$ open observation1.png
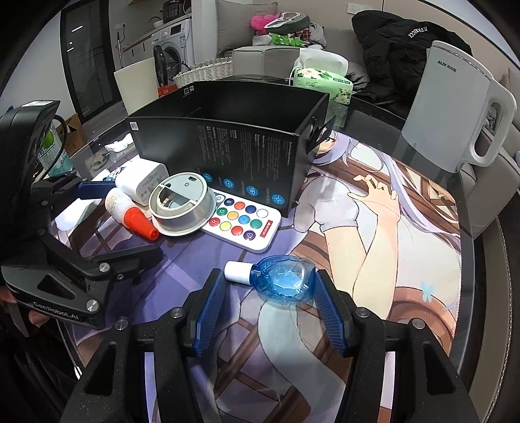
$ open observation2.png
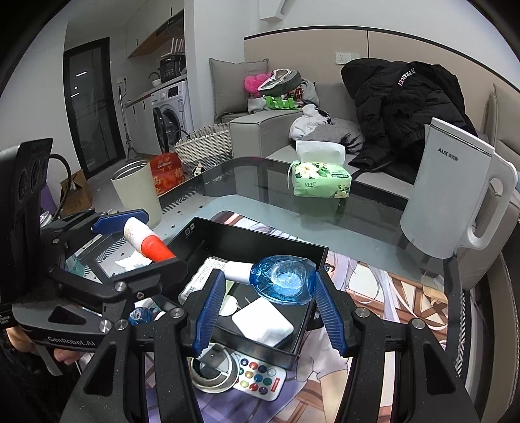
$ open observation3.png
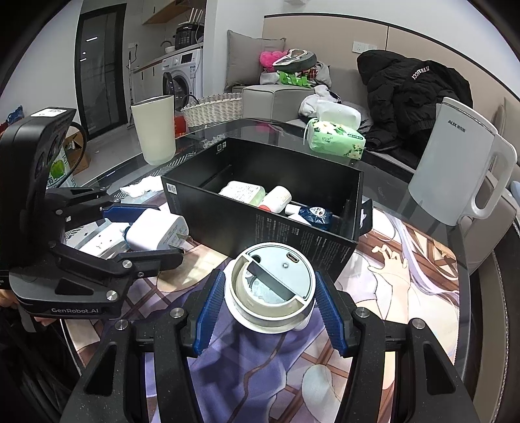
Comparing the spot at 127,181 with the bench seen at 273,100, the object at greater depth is the bench seen at 273,100.
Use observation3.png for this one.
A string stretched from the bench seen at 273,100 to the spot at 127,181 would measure 71.4 centimeters.
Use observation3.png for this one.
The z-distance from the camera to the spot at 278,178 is 24.8 centimeters.
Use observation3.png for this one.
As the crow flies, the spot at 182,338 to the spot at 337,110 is 46.6 centimeters.
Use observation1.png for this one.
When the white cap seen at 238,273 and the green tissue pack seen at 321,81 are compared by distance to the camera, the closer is the white cap.
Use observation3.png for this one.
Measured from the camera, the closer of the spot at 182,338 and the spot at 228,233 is the spot at 182,338.
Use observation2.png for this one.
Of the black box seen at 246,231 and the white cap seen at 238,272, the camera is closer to the white cap.
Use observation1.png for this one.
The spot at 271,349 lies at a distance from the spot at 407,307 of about 10.4 centimeters.
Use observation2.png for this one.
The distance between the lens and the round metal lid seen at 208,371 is 14.7 centimeters.
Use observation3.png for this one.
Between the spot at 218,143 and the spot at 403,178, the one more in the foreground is the spot at 218,143.
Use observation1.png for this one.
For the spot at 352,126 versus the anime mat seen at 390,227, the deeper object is the spot at 352,126.
